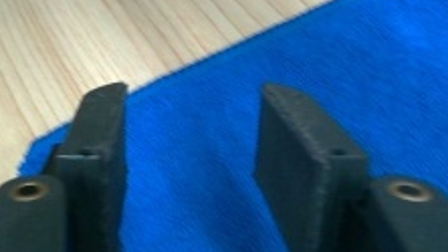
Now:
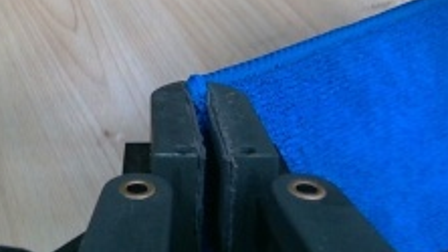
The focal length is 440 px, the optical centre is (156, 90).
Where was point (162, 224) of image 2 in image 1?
on the gripper
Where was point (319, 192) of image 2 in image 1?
on the gripper
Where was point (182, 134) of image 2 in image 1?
on the gripper
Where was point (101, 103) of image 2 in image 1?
out of view
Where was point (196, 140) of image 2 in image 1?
on the gripper
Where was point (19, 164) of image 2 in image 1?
out of view
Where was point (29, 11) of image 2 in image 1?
out of view
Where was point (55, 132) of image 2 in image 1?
out of view
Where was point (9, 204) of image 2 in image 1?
out of view
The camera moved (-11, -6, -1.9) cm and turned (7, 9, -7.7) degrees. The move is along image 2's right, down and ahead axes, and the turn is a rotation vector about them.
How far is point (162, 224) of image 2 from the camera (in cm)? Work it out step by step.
Match in image 1: it moves with the camera, so can't triangulate
Depth ~ 6.2 cm
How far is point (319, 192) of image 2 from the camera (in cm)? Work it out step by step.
Match in image 1: it moves with the camera, so can't triangulate
Depth ~ 6.9 cm
